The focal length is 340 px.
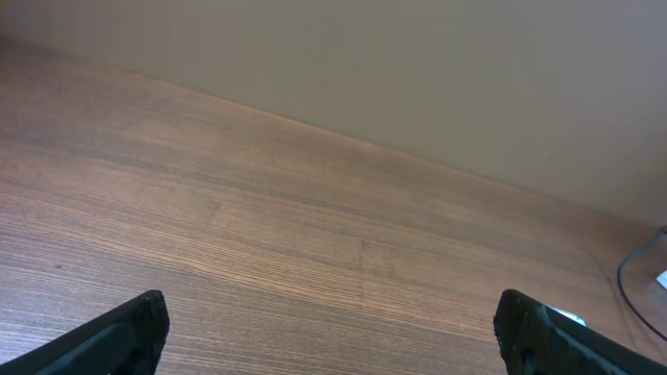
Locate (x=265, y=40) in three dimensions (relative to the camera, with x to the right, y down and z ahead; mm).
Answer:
(-112, -240, 545)

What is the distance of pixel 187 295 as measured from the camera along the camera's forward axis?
273 millimetres

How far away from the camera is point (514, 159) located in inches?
25.66

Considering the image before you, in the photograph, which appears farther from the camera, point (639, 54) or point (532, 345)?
point (639, 54)

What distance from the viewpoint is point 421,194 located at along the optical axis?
0.533 metres

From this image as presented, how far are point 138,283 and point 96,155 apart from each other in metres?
0.191

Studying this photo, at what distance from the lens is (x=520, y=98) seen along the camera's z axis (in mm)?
585

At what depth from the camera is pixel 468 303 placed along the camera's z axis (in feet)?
1.189

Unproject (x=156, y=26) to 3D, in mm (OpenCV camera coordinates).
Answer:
(-284, -259, 536)

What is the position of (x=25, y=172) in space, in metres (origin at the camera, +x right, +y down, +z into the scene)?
(-0.301, -0.015, 0.326)

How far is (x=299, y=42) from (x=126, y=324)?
0.541 meters

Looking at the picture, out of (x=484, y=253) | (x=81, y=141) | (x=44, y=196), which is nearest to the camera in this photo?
(x=44, y=196)

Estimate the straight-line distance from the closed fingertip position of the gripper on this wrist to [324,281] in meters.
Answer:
0.240

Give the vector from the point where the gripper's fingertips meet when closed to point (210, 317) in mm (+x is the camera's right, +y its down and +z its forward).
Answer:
(-96, 67, 168)

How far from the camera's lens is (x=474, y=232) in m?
0.484

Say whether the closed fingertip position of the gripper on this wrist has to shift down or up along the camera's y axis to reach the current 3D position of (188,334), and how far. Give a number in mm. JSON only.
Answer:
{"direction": "down", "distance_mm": 74}

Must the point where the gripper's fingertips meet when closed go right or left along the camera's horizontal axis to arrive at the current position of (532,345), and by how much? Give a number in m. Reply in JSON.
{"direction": "right", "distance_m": 0.048}

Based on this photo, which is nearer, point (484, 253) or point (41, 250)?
point (41, 250)

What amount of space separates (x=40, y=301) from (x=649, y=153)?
911 millimetres

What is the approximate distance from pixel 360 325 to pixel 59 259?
25.0 cm

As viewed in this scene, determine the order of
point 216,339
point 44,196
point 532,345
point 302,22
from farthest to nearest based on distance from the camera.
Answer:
1. point 302,22
2. point 44,196
3. point 216,339
4. point 532,345

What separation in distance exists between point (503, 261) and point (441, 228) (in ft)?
0.297

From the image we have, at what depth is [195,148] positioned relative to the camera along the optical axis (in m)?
0.447

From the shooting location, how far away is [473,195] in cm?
58.6

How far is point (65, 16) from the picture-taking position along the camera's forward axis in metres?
0.530

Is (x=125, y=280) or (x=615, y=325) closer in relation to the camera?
(x=125, y=280)

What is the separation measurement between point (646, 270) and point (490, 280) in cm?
36.0
